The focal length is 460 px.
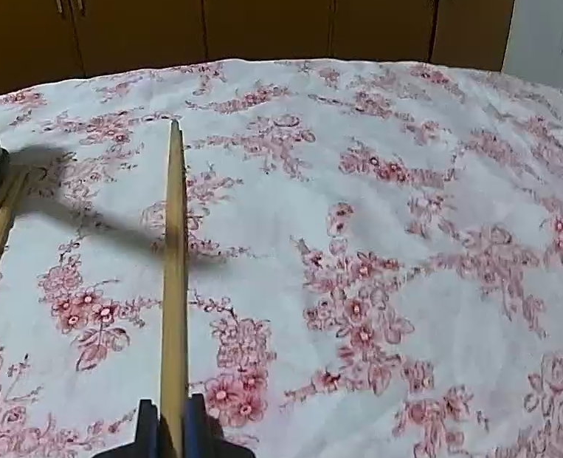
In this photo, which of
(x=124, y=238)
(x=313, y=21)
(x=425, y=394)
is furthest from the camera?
(x=313, y=21)

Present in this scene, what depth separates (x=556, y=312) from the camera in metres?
0.170

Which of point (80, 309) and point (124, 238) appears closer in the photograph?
point (80, 309)

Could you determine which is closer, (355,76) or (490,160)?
(490,160)

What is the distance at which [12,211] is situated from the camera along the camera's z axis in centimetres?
18.9

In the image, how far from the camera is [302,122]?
10.73 inches

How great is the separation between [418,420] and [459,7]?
166.9 cm

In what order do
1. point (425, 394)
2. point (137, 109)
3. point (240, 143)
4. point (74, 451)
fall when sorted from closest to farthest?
1. point (74, 451)
2. point (425, 394)
3. point (240, 143)
4. point (137, 109)

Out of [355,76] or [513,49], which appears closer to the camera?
[355,76]

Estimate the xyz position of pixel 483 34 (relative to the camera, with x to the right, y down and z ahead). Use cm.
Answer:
(80.4, -75.1, 150.1)

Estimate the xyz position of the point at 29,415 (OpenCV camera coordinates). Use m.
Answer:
(-0.076, 0.057, 0.115)

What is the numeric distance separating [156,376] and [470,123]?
0.277 metres

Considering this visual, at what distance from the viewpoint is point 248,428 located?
0.401 feet

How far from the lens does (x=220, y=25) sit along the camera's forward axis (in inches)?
50.60

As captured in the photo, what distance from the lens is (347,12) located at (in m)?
1.357

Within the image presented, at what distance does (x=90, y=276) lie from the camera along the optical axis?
0.163 m

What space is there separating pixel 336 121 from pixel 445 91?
0.437ft

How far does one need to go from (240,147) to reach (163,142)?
43 millimetres

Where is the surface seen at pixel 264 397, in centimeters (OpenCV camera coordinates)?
(-0.4, 5.0, 13.1)

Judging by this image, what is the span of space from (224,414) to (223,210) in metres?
0.099

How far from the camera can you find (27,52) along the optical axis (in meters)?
1.136

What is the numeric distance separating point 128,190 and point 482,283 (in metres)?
0.165

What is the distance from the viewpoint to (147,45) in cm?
125.7
